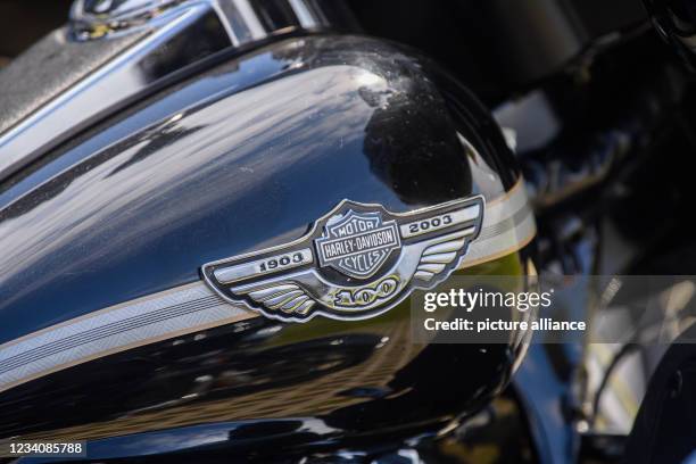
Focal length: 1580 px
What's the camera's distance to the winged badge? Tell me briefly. Roughly 88.7 centimetres.
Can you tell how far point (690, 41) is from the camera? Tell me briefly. Depth: 92.2 centimetres.
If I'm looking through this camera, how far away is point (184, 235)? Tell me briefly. 87.0 centimetres from the camera.
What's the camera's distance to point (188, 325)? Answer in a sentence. Its depth is about 86.6 centimetres.
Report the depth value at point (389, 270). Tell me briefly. Close to 90.0 centimetres.
